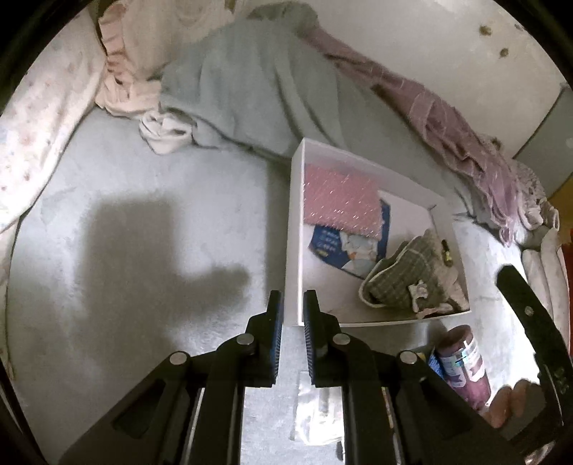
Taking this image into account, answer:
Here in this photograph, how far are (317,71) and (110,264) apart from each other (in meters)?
0.315

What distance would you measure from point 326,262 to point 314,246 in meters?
0.020

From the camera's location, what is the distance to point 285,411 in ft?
0.470

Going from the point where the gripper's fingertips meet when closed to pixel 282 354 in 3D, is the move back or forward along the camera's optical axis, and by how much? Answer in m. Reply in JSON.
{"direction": "forward", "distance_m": 0.039}

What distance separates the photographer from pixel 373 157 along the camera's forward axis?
267 millimetres

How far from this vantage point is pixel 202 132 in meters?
0.239

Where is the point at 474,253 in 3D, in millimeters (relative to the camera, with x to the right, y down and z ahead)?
(394, 30, 351)

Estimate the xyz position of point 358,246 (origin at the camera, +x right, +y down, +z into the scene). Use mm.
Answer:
(75, 7, 239)

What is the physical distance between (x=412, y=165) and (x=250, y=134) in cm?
23.1

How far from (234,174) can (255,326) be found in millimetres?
206

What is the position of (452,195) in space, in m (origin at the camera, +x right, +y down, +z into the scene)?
(0.289, -0.080, 0.309)

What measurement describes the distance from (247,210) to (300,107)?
5.38 inches

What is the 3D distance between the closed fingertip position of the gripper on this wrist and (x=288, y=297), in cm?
5.0

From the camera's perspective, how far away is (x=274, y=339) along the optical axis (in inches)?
3.27

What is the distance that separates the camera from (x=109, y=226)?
0.556ft

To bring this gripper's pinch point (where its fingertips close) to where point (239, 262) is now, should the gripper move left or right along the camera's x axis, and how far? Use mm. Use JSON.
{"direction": "left", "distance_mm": 48}

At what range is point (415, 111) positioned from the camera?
24.8 cm

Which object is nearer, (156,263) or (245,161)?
(156,263)

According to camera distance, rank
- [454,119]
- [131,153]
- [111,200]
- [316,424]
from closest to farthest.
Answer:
[316,424]
[111,200]
[131,153]
[454,119]

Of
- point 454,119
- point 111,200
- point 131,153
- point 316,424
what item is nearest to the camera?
point 316,424

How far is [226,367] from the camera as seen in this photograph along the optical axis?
63 millimetres

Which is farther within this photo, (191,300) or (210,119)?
(210,119)

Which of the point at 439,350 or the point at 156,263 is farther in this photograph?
the point at 439,350

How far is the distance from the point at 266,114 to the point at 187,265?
0.187m

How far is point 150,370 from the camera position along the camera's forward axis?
127mm

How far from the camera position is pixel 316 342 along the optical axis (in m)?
0.079

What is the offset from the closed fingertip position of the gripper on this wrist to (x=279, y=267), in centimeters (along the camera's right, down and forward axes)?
(-1.1, -0.8, 7.9)
